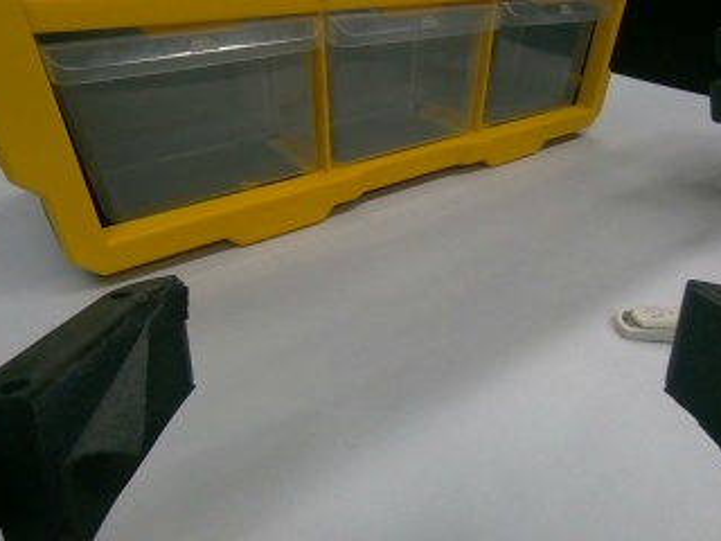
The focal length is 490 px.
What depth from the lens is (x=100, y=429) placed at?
0.216 ft

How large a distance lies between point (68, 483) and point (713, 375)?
3.85 inches

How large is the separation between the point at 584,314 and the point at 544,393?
0.057 meters

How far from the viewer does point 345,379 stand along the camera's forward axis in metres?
0.188

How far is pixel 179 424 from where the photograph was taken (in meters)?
0.171

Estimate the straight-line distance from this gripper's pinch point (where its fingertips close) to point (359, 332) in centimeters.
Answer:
10.1

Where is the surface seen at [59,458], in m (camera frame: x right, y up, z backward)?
(-0.036, -0.022, -0.059)

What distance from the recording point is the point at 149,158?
0.744 feet

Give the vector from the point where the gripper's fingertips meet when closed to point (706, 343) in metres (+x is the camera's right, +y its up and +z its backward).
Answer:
(0.046, -0.005, 0.032)

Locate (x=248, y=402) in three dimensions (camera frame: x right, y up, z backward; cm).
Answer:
(-4.0, -4.8, -17.9)

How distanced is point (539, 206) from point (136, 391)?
28.2cm

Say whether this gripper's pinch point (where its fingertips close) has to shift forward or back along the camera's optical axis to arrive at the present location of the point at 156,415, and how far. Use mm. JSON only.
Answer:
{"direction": "back", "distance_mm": 33}

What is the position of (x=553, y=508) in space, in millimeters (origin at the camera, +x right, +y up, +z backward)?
(58, -72, -144)

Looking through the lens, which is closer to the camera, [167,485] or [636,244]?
[167,485]

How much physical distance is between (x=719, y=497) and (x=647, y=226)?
0.182 metres

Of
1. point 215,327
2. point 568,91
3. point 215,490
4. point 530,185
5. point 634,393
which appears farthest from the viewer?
point 568,91

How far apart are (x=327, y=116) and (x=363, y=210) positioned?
0.063 m

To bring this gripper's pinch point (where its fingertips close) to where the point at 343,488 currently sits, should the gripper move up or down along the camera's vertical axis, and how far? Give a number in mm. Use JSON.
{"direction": "down", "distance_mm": 60}

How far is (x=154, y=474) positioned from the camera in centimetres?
15.5

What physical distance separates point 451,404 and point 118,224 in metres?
0.173

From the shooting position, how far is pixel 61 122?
0.629ft

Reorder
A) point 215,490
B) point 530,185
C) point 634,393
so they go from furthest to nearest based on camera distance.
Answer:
point 530,185 → point 634,393 → point 215,490

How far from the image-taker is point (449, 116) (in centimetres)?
32.2

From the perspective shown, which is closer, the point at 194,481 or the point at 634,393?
the point at 194,481

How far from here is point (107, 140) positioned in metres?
0.213

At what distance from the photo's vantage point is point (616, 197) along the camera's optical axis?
0.320 meters

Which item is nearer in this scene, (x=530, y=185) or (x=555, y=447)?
(x=555, y=447)
